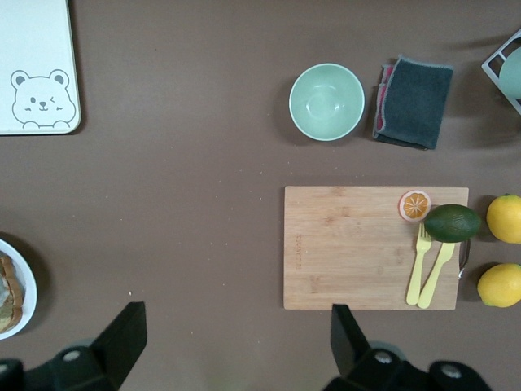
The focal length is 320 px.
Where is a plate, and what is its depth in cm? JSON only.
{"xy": [24, 273], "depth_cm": 58.9}
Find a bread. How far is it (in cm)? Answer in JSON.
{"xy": [15, 300], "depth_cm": 60.2}
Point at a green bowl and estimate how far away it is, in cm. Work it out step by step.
Position in the image: (326, 97)
Endpoints: (326, 63), (326, 140)
Span in pixels = 140 - 63 = 77 px
Actual span ≈ 12.1 cm
Distance from the camera = focal length * actual span / span in pixels = 320 * 12.1 / 77 = 50.3 cm
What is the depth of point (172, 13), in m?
0.537
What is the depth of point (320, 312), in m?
0.619
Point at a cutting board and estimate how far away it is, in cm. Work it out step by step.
Position in the image: (350, 244)
Endpoints: (375, 186), (375, 309)
Span in pixels = 309 - 186 = 123 px
Actual span ≈ 23.7 cm
Distance from the camera = focal length * actual span / span in pixels = 320 * 23.7 / 123 = 61.7 cm
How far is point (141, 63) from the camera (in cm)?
55.2
